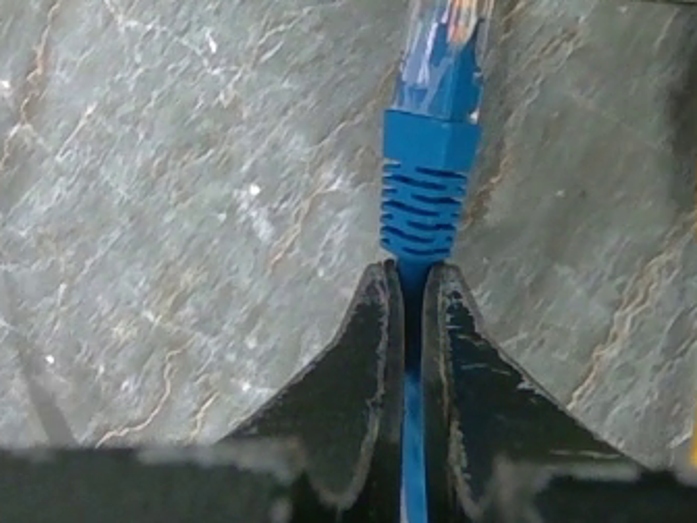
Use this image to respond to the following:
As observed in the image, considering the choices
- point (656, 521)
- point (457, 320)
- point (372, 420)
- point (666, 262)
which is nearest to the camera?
point (656, 521)

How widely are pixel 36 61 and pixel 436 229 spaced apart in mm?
91

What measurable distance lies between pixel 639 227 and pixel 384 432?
73 mm

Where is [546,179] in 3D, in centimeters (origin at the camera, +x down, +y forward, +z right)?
(-1.4, 14.5, 3.3)

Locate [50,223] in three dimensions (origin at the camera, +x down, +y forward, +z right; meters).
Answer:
(-0.008, 0.183, -0.058)

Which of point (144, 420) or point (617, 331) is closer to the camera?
point (617, 331)

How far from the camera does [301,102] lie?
0.521ft

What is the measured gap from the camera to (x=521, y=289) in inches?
5.91

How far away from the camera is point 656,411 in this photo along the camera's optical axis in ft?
0.48

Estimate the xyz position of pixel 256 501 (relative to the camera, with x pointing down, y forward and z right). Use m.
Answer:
(0.009, 0.035, -0.003)

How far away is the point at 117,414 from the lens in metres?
0.18

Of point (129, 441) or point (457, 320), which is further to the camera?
point (129, 441)

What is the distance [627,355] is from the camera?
145mm

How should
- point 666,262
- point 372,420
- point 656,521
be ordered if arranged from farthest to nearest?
point 666,262 → point 372,420 → point 656,521

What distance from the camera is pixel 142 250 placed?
17.6 centimetres

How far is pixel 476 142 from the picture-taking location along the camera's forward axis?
0.14m

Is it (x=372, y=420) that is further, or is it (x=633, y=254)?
(x=633, y=254)

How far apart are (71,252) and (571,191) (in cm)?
9.8

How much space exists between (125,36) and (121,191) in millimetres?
29

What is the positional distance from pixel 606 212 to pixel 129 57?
0.09 meters

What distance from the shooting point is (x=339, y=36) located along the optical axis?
0.506 feet

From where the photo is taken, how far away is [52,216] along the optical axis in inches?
7.19
